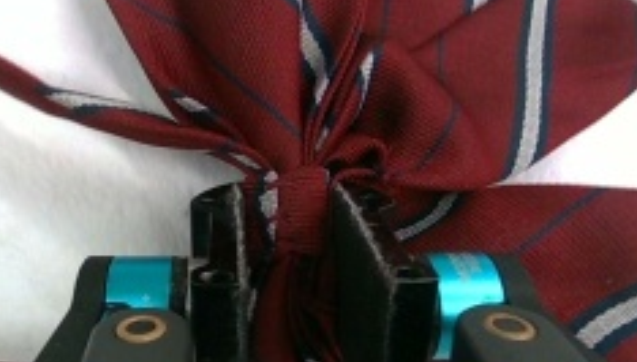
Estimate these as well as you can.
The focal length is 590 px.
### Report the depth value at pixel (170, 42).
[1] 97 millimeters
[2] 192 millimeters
[1] 97 millimeters

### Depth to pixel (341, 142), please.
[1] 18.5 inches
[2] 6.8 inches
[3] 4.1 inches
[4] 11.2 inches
[3] 4.1 inches

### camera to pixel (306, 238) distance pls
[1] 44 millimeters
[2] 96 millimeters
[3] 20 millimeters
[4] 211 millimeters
[2] 96 millimeters

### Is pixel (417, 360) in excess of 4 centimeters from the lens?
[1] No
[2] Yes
[2] Yes

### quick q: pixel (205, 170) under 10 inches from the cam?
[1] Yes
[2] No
[1] Yes

